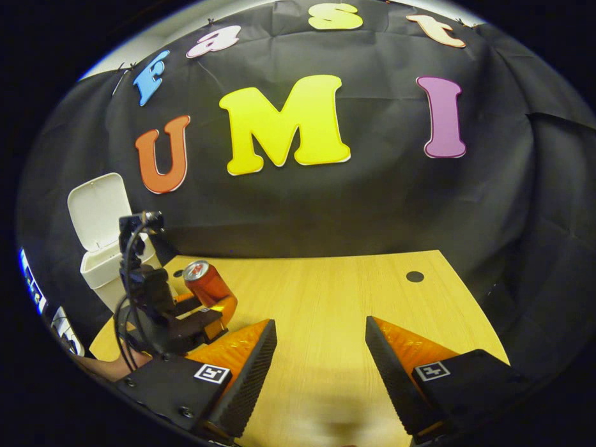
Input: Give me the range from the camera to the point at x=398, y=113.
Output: ~0.420 metres
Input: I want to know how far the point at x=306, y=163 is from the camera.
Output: ~0.527 metres
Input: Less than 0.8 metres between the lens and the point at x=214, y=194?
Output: yes
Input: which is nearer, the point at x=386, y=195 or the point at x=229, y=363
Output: the point at x=229, y=363
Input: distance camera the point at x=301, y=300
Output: ~0.504 metres
